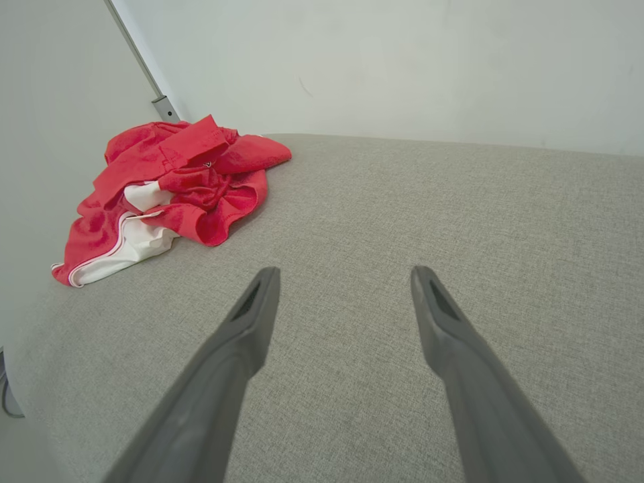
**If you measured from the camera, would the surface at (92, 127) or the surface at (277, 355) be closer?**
The surface at (277, 355).

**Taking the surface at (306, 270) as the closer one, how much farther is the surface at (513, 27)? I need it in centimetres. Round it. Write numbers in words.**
Twelve centimetres.

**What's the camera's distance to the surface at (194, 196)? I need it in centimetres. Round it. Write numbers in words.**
Thirty-seven centimetres.

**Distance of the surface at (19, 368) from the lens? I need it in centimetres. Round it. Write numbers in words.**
Thirty-four centimetres.

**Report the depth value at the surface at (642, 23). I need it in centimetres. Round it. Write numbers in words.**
Thirty-two centimetres.

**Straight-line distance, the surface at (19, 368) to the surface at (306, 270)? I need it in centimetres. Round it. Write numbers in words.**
Thirty-one centimetres.

